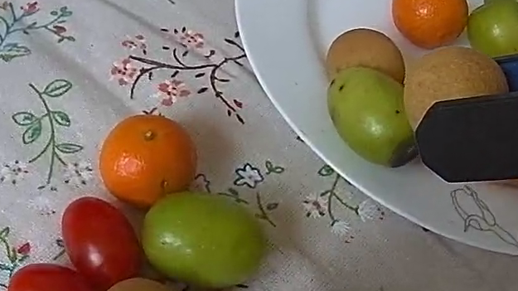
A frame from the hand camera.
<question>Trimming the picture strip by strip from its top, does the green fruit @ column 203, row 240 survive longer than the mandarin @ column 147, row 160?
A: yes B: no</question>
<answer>A</answer>
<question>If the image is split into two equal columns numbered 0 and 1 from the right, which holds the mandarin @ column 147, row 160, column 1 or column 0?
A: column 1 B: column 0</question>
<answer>A</answer>
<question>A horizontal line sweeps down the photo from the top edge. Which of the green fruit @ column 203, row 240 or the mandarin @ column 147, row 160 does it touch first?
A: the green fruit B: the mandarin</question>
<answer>B</answer>
